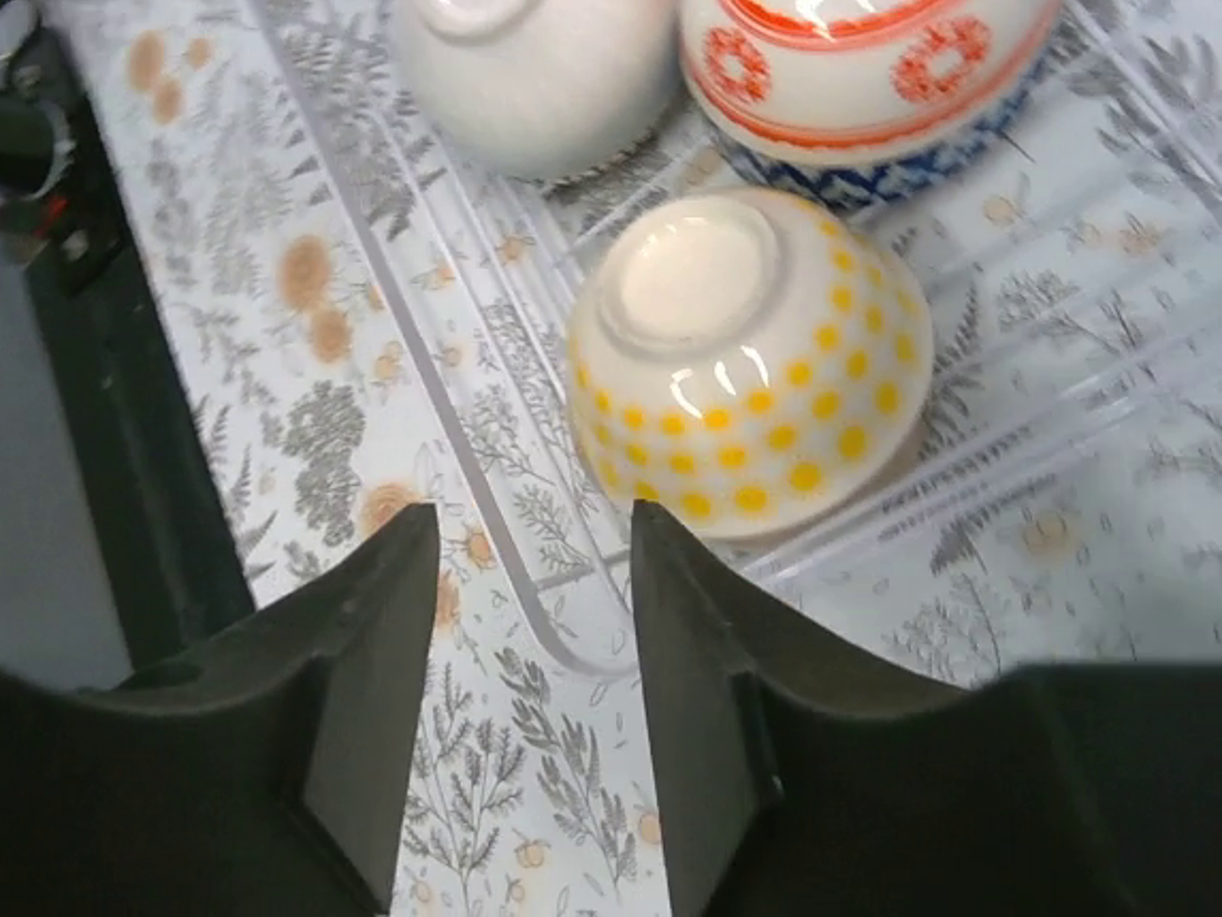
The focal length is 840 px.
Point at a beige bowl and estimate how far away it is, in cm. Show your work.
Position in the image: (749, 346)
Endpoints: (576, 303), (915, 426)
Size in pixels = √((915 − 576)² + (426 − 303)²) = 361 px
Actual size ≈ 10.6 cm
Distance from the camera = focal length × actual size ÷ size in pixels = 840 × 10.6 ÷ 361 = 24.7 cm
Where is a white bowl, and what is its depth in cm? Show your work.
Position in the image: (869, 30)
Endpoints: (683, 52), (1041, 52)
Size in pixels = 1041 − 683 = 358 px
Actual size ≈ 10.3 cm
Distance from the camera = focal length × actual size ÷ size in pixels = 840 × 10.3 ÷ 358 = 24.2 cm
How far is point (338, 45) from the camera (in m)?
0.447
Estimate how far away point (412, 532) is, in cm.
12.5
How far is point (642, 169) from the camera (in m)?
0.350
